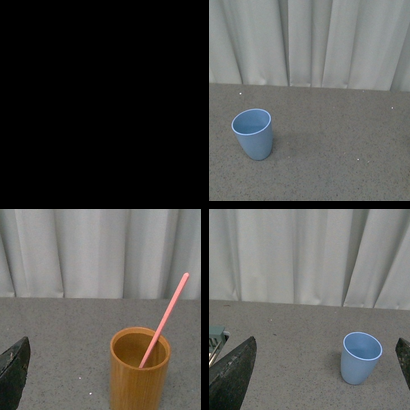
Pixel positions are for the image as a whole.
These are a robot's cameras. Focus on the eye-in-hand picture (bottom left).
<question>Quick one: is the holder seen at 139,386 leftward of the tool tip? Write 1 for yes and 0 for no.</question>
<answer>0</answer>
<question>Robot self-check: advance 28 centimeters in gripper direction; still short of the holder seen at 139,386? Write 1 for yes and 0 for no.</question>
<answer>0</answer>
